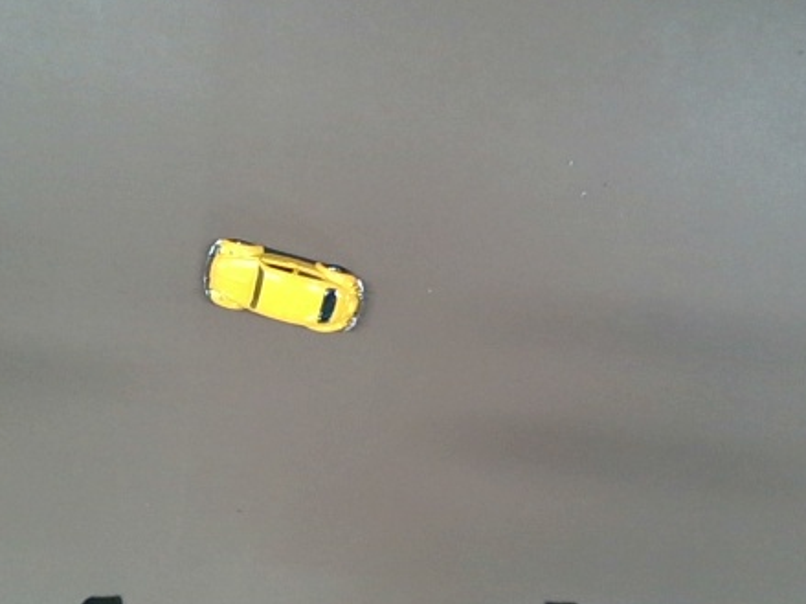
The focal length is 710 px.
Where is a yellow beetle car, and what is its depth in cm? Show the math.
Position in the image: (254, 278)
Endpoints: (206, 267), (361, 307)
Size in pixels = sqrt((361 - 206)^2 + (307 - 267)^2) = 160 px
Physical size ≈ 11.0 cm
Depth = focal length * physical size / size in pixels = 710 * 11.0 / 160 = 48.8 cm
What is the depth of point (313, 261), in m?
0.51
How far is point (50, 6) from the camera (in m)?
0.46
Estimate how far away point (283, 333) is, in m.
0.52
